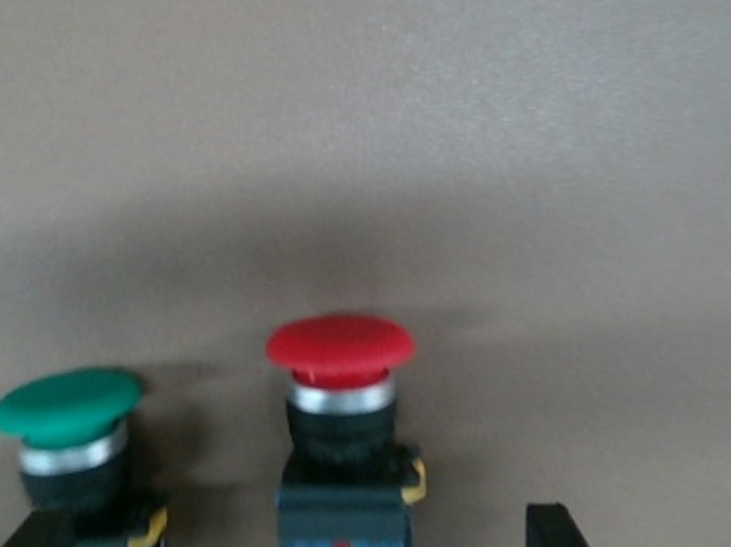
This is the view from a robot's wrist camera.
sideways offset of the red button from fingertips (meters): right 0.01
